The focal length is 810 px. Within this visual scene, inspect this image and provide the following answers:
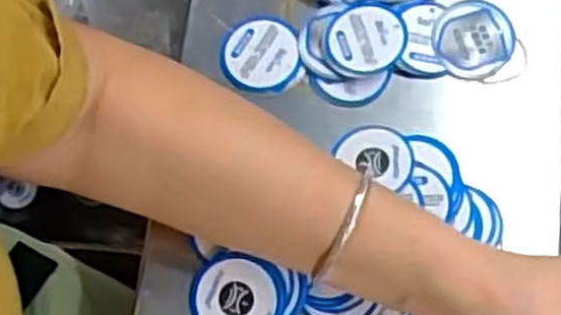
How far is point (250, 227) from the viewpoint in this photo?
39.7 cm

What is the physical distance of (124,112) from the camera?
382 mm

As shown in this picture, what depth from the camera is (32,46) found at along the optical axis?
341mm

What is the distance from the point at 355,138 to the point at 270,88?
0.197 feet

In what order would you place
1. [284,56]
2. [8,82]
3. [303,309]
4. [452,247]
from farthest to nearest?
1. [284,56]
2. [303,309]
3. [452,247]
4. [8,82]

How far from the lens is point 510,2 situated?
0.506 metres

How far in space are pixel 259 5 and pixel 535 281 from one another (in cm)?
24.5

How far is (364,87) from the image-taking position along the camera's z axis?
1.588ft

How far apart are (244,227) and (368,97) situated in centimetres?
13.2

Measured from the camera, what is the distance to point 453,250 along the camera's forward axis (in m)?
0.367

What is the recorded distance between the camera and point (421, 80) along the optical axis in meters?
0.490

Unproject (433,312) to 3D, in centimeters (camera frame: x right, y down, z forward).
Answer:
(7.2, 7.3, 37.8)

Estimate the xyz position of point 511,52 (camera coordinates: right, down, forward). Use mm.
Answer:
(142, -64, 493)

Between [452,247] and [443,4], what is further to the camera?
[443,4]

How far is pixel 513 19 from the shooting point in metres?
0.501

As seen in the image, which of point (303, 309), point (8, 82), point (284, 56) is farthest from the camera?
point (284, 56)

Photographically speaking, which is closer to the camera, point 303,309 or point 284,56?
point 303,309

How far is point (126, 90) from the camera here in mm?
390

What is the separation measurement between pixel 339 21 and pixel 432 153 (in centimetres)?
9.8

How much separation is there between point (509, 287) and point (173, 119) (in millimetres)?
173

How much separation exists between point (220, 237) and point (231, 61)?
0.124 meters

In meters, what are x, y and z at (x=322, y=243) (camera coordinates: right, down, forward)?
(0.020, 0.041, 0.384)

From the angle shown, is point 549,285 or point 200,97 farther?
point 200,97
